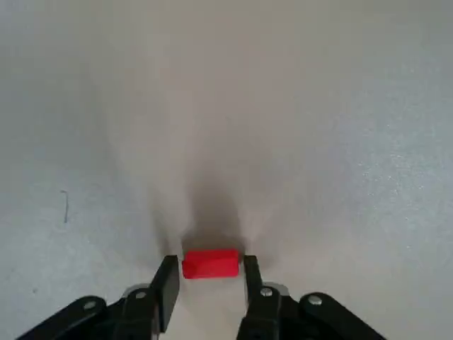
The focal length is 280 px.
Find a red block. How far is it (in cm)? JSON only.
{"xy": [200, 263], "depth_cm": 15.4}
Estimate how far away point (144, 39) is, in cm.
14.4
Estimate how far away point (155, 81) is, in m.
0.148
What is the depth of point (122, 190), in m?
0.160
